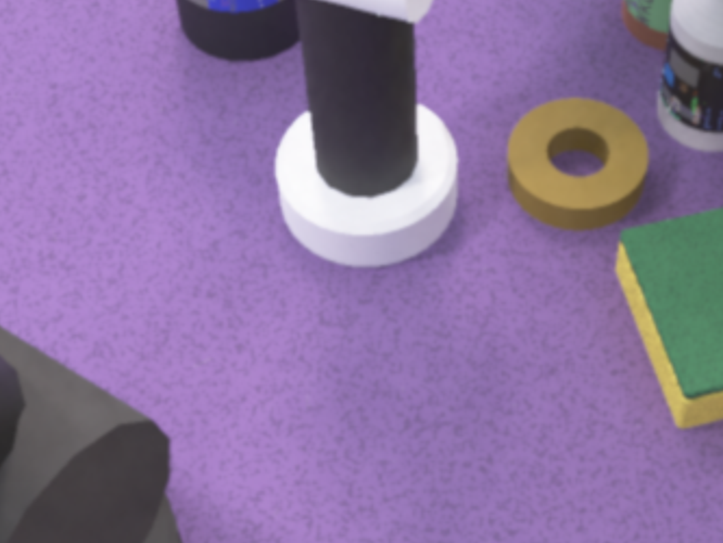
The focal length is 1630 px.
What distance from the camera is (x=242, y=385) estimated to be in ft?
2.54

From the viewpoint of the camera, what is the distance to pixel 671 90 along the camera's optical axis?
0.82 metres

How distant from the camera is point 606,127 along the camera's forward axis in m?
0.83

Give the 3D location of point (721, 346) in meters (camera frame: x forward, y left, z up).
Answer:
(0.734, -0.163, -0.034)

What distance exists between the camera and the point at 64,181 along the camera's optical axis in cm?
84.9

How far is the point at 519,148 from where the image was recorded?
32.37 inches

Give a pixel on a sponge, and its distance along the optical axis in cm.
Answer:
(711,316), 74.4 cm

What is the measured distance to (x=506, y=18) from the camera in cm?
89.8

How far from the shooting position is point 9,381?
58.0 centimetres

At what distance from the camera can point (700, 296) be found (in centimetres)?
75.0
